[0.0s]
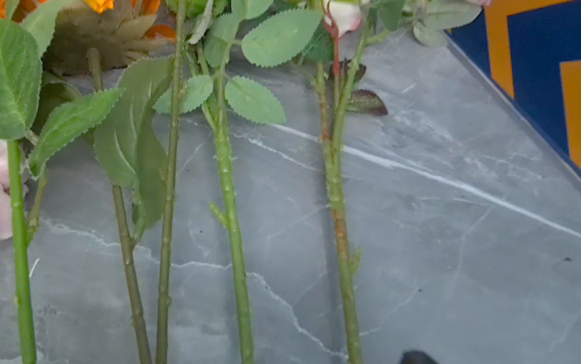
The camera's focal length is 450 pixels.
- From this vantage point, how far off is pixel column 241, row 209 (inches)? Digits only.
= 8.8
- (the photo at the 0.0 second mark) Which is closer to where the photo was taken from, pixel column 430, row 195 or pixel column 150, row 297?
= pixel column 150, row 297
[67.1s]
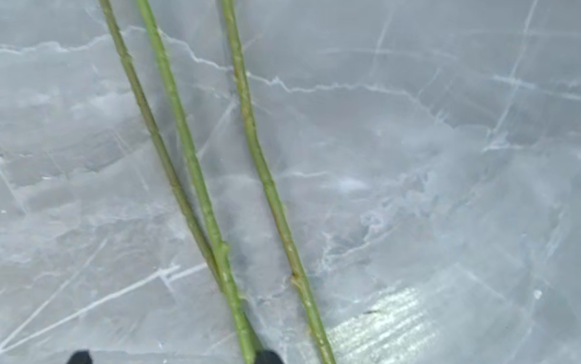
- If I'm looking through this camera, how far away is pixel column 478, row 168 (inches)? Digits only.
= 8.2
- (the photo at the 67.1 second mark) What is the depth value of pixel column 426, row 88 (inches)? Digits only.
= 8.2
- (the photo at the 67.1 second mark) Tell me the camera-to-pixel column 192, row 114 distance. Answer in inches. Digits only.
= 7.8
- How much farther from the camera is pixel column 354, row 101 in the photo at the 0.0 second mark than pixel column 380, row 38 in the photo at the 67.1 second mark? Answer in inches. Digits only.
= 2.7
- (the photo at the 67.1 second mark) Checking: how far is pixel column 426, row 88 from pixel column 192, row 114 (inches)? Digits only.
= 4.0
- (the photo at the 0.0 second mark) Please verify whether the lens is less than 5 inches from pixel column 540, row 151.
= no
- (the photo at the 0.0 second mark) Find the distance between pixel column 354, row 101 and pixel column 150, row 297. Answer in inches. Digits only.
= 6.2
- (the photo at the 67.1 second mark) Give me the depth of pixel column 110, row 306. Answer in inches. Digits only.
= 7.4
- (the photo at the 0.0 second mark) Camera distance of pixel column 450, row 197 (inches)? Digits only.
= 10.2
